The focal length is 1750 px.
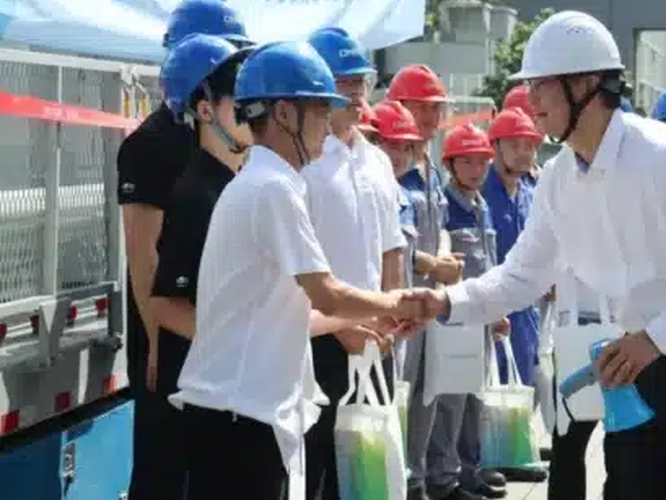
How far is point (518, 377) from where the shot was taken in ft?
29.7

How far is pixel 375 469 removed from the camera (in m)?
6.64

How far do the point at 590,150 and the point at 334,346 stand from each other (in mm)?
1793

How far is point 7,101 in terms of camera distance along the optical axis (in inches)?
211

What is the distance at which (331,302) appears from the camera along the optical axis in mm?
4705

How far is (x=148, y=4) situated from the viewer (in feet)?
22.0

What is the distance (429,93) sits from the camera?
865cm

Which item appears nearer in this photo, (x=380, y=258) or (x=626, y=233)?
(x=626, y=233)

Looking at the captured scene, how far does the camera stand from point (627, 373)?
4.89 metres

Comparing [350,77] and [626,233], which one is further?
[350,77]

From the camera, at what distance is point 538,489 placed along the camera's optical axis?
382 inches

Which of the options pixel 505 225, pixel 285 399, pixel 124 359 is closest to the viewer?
pixel 285 399

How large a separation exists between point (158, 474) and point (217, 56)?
1.30 meters

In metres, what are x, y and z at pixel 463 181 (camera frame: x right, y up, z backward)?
(0.66, 0.35, -8.89)

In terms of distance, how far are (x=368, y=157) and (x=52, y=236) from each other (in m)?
1.69

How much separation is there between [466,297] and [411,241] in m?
2.67

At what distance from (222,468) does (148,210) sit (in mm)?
1059

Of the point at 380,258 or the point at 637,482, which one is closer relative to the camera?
the point at 637,482

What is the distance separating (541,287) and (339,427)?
4.38 feet

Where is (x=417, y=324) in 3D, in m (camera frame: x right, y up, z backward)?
(0.28, -0.25, -5.78)

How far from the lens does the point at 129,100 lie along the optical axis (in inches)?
257

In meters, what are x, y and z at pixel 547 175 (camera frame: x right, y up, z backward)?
(0.68, 0.24, -5.50)

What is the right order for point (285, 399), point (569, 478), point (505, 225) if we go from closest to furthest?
point (285, 399)
point (569, 478)
point (505, 225)
